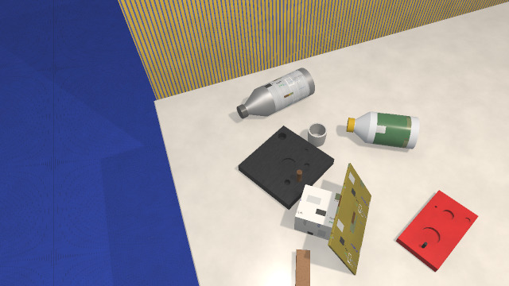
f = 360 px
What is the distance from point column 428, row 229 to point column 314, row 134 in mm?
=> 286 millimetres
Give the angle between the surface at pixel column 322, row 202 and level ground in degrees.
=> 0 degrees
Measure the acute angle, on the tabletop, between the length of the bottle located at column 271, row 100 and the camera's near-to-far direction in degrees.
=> 64 degrees
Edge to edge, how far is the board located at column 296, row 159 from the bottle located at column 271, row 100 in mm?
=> 40 millimetres
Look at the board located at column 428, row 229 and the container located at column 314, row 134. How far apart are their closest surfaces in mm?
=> 227 millimetres
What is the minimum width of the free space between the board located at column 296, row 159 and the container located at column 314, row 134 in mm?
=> 6 millimetres
